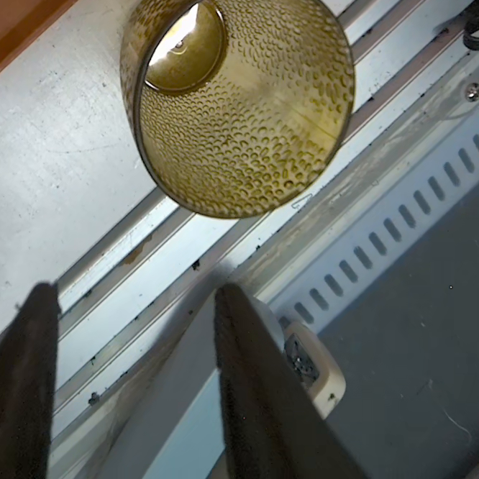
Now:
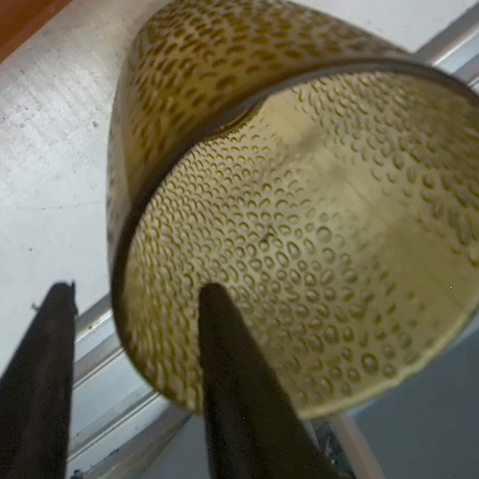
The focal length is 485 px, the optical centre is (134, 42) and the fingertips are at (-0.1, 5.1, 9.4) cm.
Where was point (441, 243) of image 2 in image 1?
[324, 108]
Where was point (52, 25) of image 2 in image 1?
[74, 11]
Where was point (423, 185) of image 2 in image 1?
[313, 79]
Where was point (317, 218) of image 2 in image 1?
[257, 123]
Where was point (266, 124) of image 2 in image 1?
[224, 78]
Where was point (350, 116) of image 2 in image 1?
[274, 55]
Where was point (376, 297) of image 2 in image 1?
[292, 151]
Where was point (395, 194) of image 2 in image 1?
[299, 91]
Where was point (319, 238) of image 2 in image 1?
[259, 134]
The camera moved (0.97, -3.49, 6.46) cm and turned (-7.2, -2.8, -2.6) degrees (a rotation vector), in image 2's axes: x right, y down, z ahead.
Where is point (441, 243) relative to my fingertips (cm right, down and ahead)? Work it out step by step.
Same point in image 1: (324, 108)
Lens distortion: small
Without the rotation = (324, 108) rotated by (7.2, 2.8, 2.6) degrees = (348, 57)
Shift in y = 57 - 243 = -186 px
Pixels from centre = 57 - 42 = 15 px
Depth = (focal length * move down - pixels from centre * move ahead) / shift = (485 * (-3.49) - 15 * 6.46) / (-186) = (-1692.65 - 96.9) / (-186) = -1789.55 / (-186) = 9.6 cm
Right of the camera: about 6.1 cm
Down from the camera: about 3.7 cm
Offset = (right, down, depth) - fingertips = (6.1, 3.7, 9.6) - (-0.1, 5.1, 9.4) = (6.2, -1.4, 0.2) cm
Between the fingers? no
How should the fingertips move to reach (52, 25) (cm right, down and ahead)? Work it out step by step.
Same point in image 1: (74, 11)
Lens distortion: small
Without the rotation = (74, 11) rotated by (7.2, 2.8, 2.6) degrees = (100, -53)
Shift in y = -53 - 25 = -78 px
Pixels from centre = -53 - 42 = -95 px
Depth = (focal length * move down - pixels from centre * move ahead) / shift = (485 * (-3.49) - (-95) * 6.46) / (-78) = (-1692.65 - (-613.7)) / (-78) = -1078.95 / (-78) = 13.8 cm
Right of the camera = (x - centre x) * depth / focal length = (52 - 134) * 13.8 / 485 = -2.3 cm
Down from the camera = (y - centre y) * depth / focal length = (25 - 42) * 13.8 / 485 = -0.5 cm
Offset = (right, down, depth) - fingertips = (-2.3, -0.5, 13.8) - (-0.1, 5.1, 9.4) = (-2.2, -5.6, 4.4) cm
Between the fingers? no
